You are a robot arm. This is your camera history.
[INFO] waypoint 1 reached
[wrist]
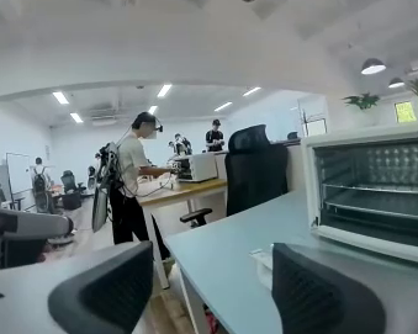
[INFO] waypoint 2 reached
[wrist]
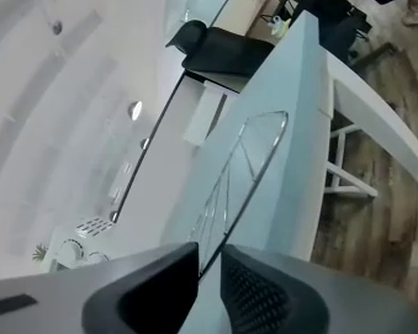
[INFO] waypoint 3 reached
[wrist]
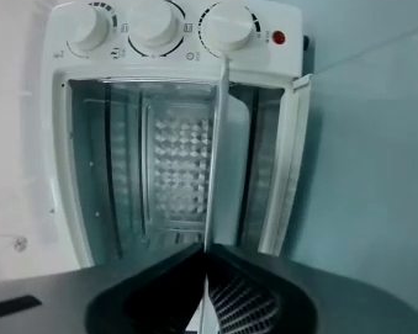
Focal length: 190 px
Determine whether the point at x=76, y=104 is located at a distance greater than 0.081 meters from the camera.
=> yes
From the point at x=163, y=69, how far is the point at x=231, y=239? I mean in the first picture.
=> approx. 2.67 meters
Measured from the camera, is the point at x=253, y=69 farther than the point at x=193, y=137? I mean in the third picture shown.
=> no
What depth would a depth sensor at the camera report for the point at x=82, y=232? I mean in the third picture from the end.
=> approx. 2.71 meters
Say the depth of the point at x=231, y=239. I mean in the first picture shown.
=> approx. 0.55 meters
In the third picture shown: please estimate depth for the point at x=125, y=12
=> approx. 0.12 meters
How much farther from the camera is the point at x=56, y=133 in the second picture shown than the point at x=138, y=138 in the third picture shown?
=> 2.75 meters
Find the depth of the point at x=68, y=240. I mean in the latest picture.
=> approx. 0.19 meters
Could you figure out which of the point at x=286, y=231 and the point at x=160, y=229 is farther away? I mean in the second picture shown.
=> the point at x=160, y=229
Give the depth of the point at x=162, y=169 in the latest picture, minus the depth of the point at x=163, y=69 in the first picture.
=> -2.07 meters
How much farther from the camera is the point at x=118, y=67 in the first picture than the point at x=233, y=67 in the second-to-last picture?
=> 1.33 meters
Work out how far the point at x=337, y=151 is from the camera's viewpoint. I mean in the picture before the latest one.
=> approx. 0.94 meters
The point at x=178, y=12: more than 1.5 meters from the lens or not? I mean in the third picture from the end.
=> yes
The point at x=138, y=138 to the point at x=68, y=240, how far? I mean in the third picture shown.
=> approx. 0.24 meters
